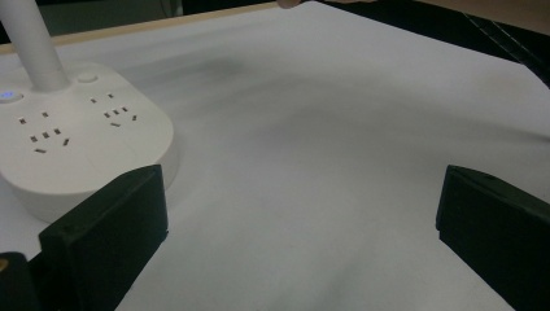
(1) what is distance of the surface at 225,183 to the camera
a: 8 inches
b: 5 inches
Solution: a: 8 inches
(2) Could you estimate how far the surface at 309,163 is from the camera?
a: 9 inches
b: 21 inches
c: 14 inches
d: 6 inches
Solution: a: 9 inches
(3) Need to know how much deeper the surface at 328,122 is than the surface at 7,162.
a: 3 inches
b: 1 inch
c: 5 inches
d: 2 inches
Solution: c: 5 inches
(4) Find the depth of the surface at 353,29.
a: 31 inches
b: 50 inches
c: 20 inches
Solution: c: 20 inches
